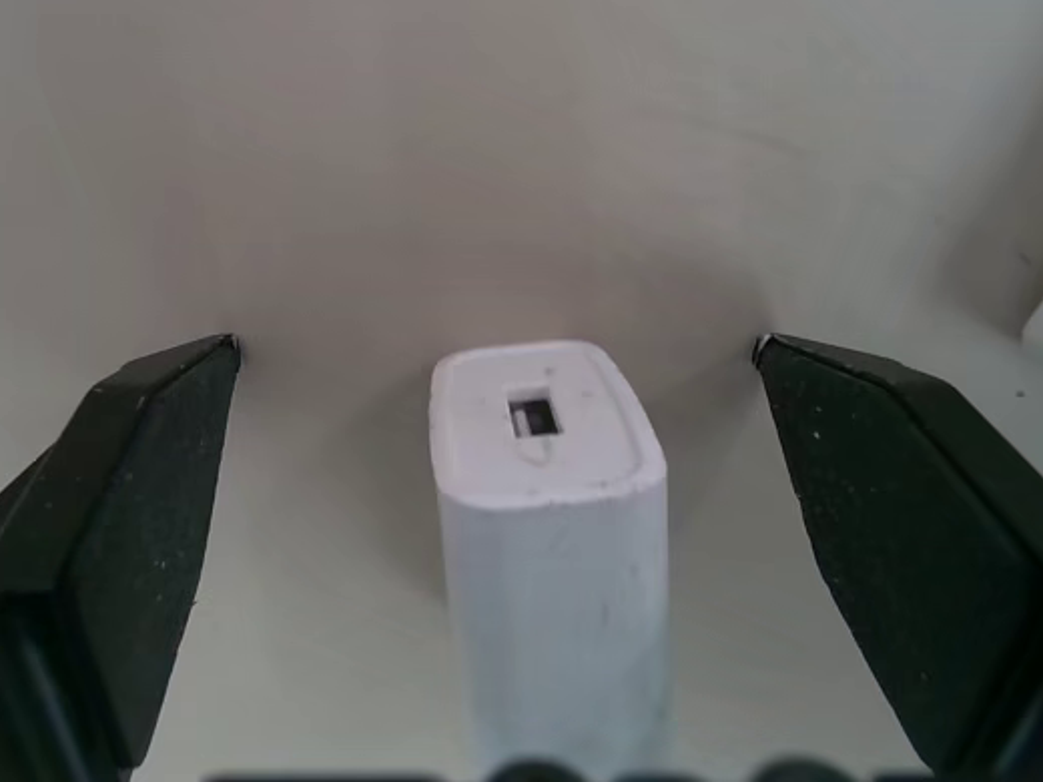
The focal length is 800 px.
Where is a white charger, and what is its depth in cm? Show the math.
Location: (548, 462)
Edge pixels: (446, 575), (665, 551)
Span in the image = sqrt((665 - 446)**2 + (575 - 551)**2) = 220 px
True span ~ 2.3 cm
Depth = focal length * true span / span in the image = 800 * 2.3 / 220 = 8.4 cm
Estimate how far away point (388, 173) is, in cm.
9.7
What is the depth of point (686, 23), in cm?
9.1
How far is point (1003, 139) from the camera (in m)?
0.095
